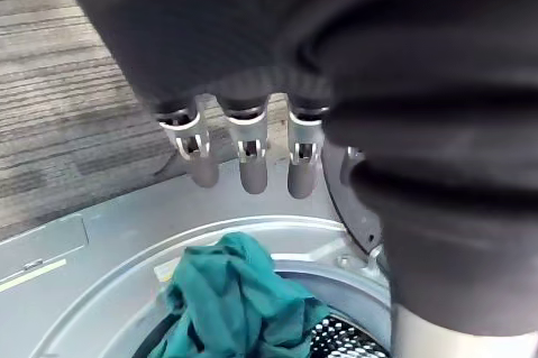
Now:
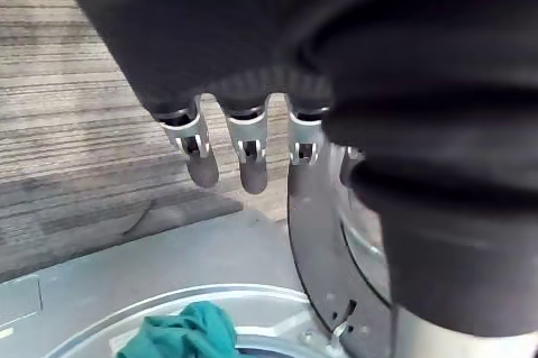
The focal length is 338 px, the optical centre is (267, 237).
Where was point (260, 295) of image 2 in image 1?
[293, 225]
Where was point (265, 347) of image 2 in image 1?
[302, 270]
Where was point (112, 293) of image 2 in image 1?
[151, 227]
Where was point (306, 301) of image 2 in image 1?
[340, 229]
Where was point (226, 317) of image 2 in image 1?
[262, 245]
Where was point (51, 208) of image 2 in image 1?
[85, 149]
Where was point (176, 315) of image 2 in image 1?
[215, 245]
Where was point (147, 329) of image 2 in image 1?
[189, 257]
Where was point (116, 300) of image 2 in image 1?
[155, 233]
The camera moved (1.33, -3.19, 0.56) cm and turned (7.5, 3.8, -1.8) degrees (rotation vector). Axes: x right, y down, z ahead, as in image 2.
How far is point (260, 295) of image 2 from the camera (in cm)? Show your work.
In image 1: (293, 225)
Lens distortion: small
With the camera's turn undone = (293, 225) rotated by (-7.5, -3.8, 1.8) degrees = (270, 270)
Disparity in y = 270 - 295 = -25 px
Pixels from centre = 270 - 237 = 33 px
Depth = (focal length · move down - pixels from centre · move ahead) / disparity = (338 · (-3.19) - 33 · 0.56) / (-25) = (-1078.22 - 18.48) / (-25) = -1096.7 / (-25) = 43.9 cm
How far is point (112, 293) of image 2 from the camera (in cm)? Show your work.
In image 1: (151, 227)
Lens distortion: small
With the camera's turn undone = (151, 227) rotated by (-7.5, -3.8, 1.8) degrees = (124, 268)
Disparity in y = 268 - 293 = -25 px
Pixels from centre = 268 - 237 = 31 px
Depth = (focal length · move down - pixels from centre · move ahead) / disparity = (338 · (-3.19) - 31 · 0.56) / (-25) = (-1078.22 - 17.36) / (-25) = -1095.58 / (-25) = 43.8 cm
